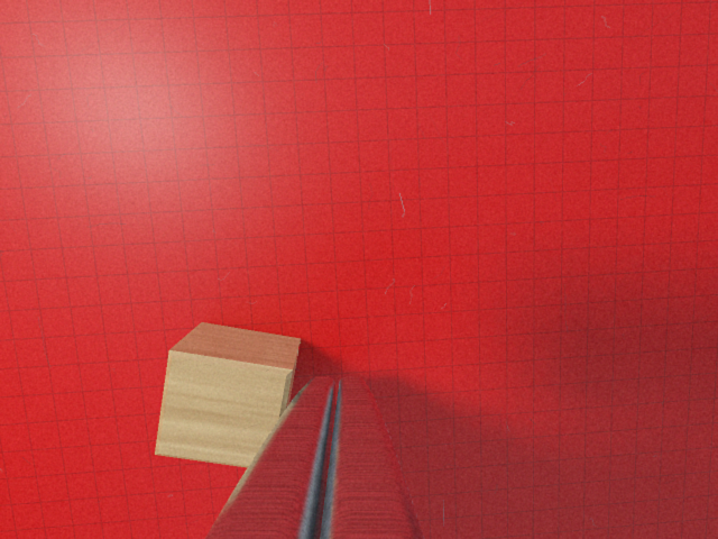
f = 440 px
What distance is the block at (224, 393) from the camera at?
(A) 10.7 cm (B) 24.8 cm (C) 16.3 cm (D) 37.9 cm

(A)

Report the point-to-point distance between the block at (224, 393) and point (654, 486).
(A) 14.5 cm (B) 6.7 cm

(A)

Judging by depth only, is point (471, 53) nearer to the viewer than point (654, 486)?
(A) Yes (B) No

(A)

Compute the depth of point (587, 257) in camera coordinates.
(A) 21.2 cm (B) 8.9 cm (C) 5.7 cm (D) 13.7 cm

(D)

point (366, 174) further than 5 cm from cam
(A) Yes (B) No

(A)

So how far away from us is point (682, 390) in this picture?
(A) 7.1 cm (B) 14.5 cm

(B)

